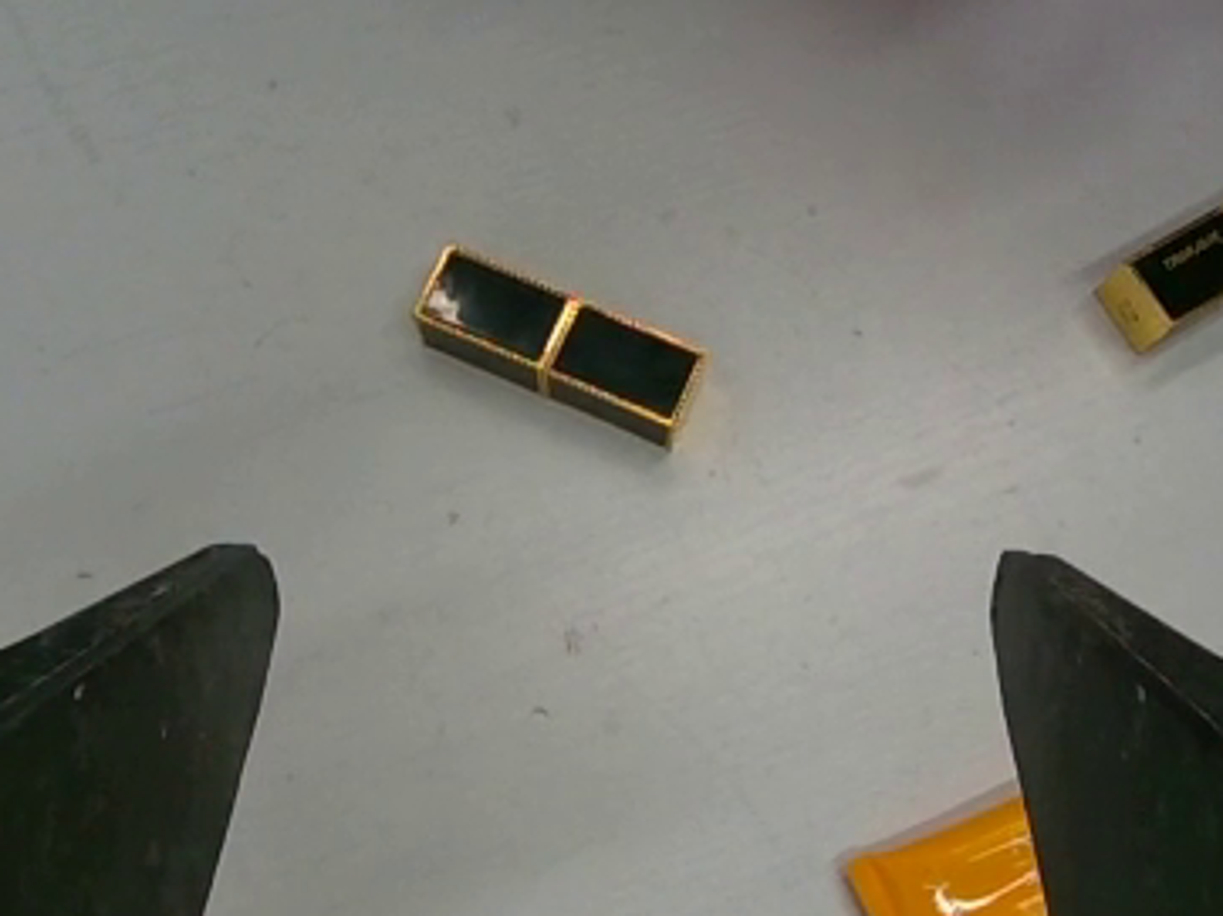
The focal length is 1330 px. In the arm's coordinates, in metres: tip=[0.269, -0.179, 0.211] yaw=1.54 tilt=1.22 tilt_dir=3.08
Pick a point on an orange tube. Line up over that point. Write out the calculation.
Orange tube: pixel (954, 910)
Spot straight below the gripper: (591, 754)
Offset right in the picture ≈ 0.086 m
Offset up in the picture ≈ -0.036 m
Picture right, in the arm's axes = (cos(yaw), sin(yaw)) = (cos(1.54), sin(1.54)) = (0.031, 1.000)
Picture up, in the arm's axes = (-sin(yaw), cos(yaw)) = (-1.000, 0.031)
Move = offset right * picture right + offset up * picture up = 0.086 * (0.031, 1.000) + (-0.036) * (-1.000, 0.031) = (0.039, 0.085) m
Target = tip + move = (0.269, -0.179) + (0.039, 0.085) = (0.308, -0.094) m
Distance to move = sqrt(0.039^2 + 0.085^2) = 0.094 m
Lined up before moving (within 0.02 m)? 0.094 >= 0.02, so no
